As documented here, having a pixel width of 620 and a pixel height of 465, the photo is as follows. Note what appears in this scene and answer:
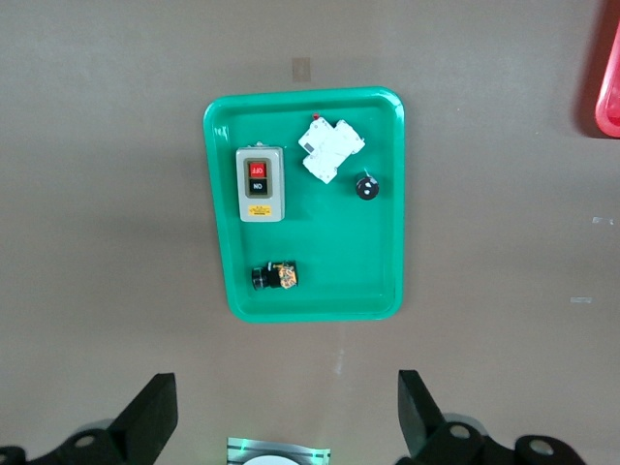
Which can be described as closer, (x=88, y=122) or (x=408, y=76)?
(x=408, y=76)

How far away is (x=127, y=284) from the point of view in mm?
606

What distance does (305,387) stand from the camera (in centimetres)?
65.1

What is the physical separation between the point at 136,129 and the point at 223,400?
476mm

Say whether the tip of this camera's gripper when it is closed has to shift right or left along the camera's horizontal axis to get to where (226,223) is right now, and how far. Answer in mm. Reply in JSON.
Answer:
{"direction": "left", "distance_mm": 113}

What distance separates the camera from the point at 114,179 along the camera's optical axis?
21.78 inches

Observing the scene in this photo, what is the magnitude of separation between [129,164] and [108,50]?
0.494 ft

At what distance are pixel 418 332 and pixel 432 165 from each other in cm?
26.9

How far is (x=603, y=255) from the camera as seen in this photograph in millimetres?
551

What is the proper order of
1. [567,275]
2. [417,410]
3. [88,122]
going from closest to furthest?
[417,410]
[88,122]
[567,275]

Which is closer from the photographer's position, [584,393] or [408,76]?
[408,76]

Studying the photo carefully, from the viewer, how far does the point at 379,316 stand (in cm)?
57.1

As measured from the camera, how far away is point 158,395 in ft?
0.43

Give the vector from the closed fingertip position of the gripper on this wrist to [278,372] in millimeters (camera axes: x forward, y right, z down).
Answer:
(480, -49, 171)

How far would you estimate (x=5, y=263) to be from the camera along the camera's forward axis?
60.5cm

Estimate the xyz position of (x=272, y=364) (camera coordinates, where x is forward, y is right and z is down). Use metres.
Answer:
(0.640, -0.069, 0.218)

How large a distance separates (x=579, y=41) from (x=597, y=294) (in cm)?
36.3

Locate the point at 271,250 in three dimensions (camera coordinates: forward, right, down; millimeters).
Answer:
(574, -63, 21)

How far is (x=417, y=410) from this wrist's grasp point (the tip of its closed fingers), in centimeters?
6.3

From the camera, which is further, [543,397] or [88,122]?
[543,397]

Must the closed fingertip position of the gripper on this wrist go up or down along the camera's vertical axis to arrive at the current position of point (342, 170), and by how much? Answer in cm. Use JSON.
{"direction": "up", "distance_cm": 15.6}

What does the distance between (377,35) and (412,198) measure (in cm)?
22.0

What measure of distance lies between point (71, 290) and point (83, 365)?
14.9 cm

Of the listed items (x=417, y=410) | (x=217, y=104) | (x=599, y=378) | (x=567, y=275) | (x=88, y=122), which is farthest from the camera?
(x=599, y=378)

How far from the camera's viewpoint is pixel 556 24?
463mm

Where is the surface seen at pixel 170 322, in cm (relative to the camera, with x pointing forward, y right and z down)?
(62.4, -23.9, 14.3)

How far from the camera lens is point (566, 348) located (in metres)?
0.60
